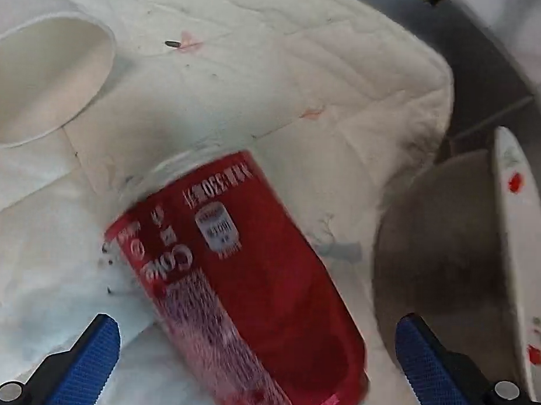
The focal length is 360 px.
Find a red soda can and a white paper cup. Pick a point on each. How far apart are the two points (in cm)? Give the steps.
Red soda can: at (250, 307), depth: about 10.7 cm
White paper cup: at (33, 57), depth: about 10.5 cm
Gap across the image: about 11.9 cm
Depth gap = 10.7 - 10.5 = 0.2 cm
Total distance = sqrt(gap across the image^2 + depth gap^2) = sqrt(11.9^2 + 0.2^2) = 11.9 cm
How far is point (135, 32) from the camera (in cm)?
18.7
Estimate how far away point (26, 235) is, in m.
0.131
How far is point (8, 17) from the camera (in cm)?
8.7
